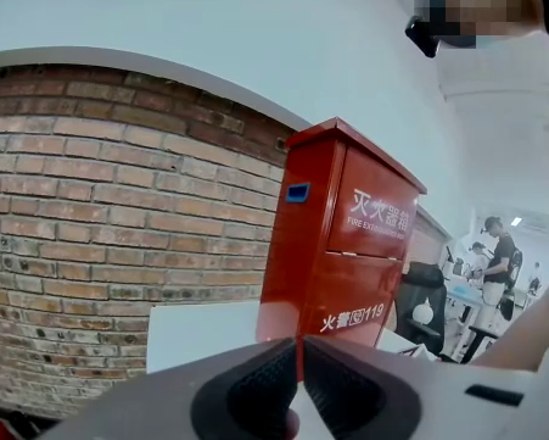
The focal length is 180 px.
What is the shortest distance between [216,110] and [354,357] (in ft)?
2.313

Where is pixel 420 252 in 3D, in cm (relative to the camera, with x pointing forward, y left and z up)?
(170.7, -167.2, -33.7)

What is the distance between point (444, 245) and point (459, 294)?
53.51 inches

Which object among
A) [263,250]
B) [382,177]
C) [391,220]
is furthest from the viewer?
[263,250]

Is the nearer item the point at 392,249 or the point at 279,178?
the point at 392,249

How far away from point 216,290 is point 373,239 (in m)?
0.555

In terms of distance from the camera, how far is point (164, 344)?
0.373 metres

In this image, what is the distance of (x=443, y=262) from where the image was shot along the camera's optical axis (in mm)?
2236

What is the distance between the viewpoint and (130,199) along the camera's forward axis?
19.21 inches

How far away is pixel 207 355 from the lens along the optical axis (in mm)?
373

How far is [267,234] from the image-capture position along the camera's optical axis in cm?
71.8

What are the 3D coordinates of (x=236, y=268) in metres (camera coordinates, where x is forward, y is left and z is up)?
(0.669, 0.143, -0.179)

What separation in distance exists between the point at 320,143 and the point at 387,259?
0.304m

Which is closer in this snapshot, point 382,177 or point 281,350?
point 281,350

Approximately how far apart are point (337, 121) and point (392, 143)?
85.4cm

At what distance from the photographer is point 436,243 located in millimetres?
2047

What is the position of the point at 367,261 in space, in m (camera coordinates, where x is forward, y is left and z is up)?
(0.345, -0.192, -0.084)

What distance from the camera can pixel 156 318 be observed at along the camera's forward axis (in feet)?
1.527

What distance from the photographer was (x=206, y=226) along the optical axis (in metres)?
0.605

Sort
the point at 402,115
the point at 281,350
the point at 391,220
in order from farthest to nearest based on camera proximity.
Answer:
the point at 402,115 > the point at 391,220 > the point at 281,350

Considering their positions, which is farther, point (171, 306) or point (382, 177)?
point (171, 306)

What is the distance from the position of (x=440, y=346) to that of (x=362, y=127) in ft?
4.746

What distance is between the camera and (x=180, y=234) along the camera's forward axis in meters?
0.567
